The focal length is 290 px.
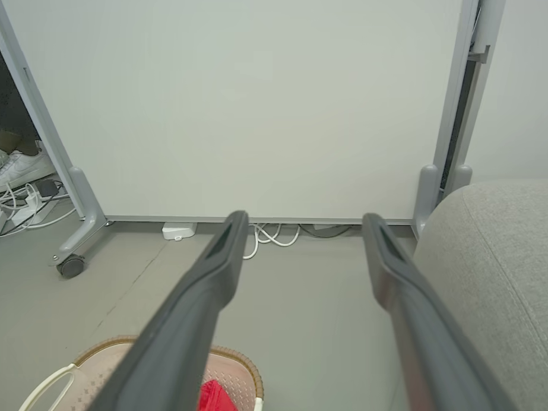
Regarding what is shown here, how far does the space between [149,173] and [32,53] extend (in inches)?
14.40

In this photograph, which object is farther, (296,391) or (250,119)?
(250,119)

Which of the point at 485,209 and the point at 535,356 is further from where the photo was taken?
the point at 485,209

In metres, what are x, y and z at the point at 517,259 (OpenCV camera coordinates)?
(0.241, 0.054, 0.258)

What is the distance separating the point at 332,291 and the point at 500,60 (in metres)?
0.608

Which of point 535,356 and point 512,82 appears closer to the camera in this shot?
point 535,356

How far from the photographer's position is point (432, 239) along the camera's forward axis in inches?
15.93

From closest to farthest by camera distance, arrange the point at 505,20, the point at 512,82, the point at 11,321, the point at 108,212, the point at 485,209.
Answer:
1. the point at 485,209
2. the point at 505,20
3. the point at 512,82
4. the point at 11,321
5. the point at 108,212

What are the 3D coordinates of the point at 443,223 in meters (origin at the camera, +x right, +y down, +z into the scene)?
(0.240, 0.025, 0.387)

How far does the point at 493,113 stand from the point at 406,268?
69.4cm

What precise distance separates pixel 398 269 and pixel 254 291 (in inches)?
26.45

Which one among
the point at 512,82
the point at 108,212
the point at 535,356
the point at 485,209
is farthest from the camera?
the point at 108,212

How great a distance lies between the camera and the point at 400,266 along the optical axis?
0.076 metres

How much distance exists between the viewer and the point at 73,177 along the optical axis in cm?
86.9

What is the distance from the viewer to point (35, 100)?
772 mm

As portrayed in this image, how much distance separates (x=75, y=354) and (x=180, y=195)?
0.428 m

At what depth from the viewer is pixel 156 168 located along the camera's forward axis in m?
0.814

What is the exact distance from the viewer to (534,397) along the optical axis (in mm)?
180

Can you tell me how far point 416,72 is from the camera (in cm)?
56.2

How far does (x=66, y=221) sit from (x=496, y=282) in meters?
1.269

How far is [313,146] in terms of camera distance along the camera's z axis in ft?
2.272

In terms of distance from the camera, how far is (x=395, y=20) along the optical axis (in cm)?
52.3

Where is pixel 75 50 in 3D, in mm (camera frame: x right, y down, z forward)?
(-443, -346, 682)
